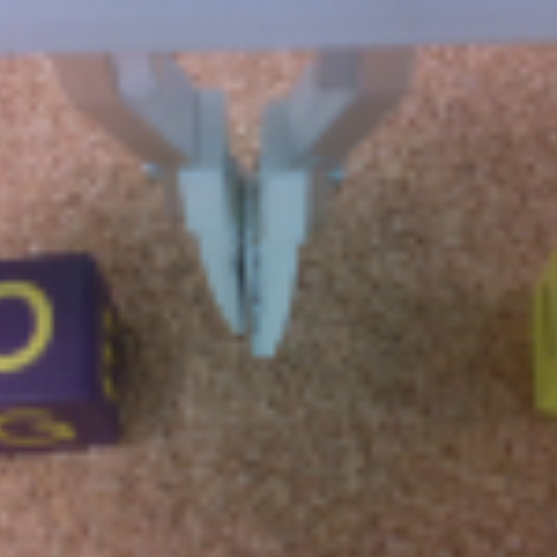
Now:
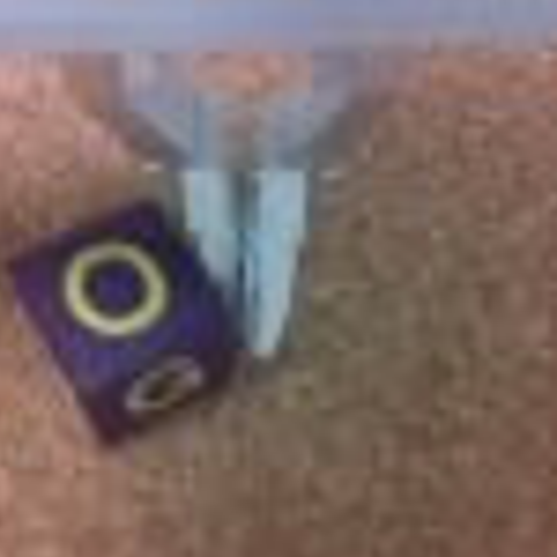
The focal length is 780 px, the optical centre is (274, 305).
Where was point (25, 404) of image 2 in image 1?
out of view
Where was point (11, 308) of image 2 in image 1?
out of view
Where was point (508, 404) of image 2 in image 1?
out of view
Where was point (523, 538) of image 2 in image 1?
out of view
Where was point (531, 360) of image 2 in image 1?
out of view
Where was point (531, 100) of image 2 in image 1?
out of view
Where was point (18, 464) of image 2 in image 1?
out of view
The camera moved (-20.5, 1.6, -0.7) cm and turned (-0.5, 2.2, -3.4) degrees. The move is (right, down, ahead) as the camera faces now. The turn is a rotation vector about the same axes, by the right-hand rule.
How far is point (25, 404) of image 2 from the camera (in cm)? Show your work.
Same point in image 1: out of view, so can't triangulate
Estimated depth: about 18.3 cm
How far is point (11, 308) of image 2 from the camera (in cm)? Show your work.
Same point in image 1: out of view, so can't triangulate
Estimated depth: about 19.3 cm
